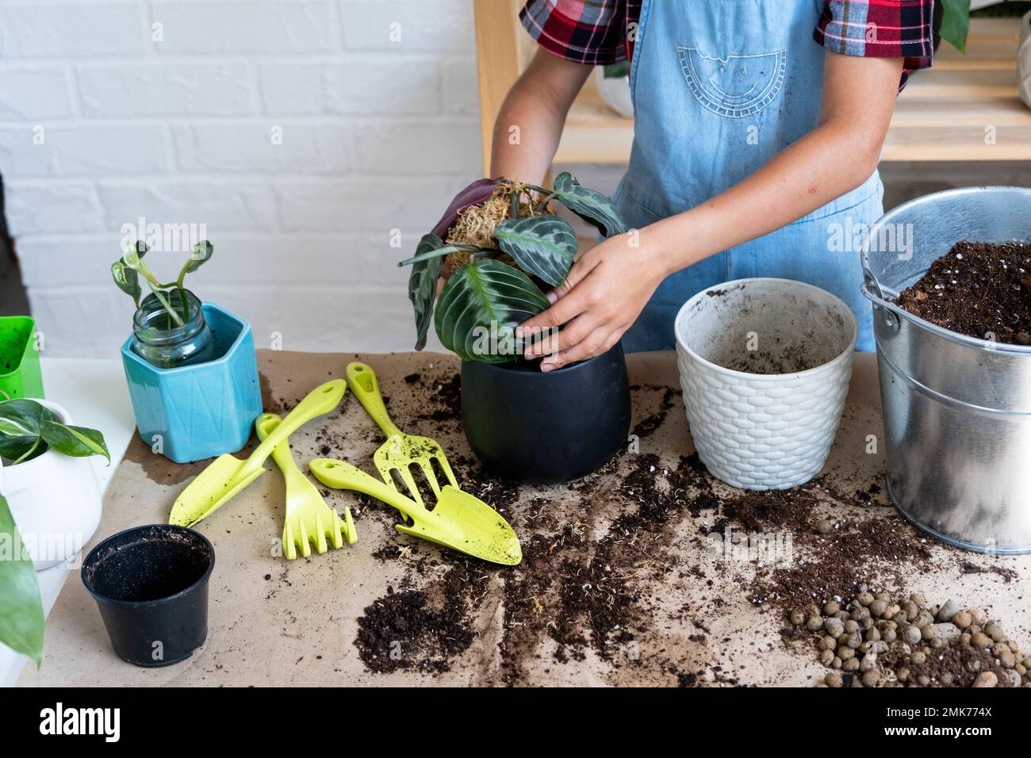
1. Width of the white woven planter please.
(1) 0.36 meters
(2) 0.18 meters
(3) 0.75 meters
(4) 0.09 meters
(2)
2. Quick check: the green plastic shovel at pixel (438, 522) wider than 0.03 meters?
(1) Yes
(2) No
(1)
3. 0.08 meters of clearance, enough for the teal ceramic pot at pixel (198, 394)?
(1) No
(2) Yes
(1)
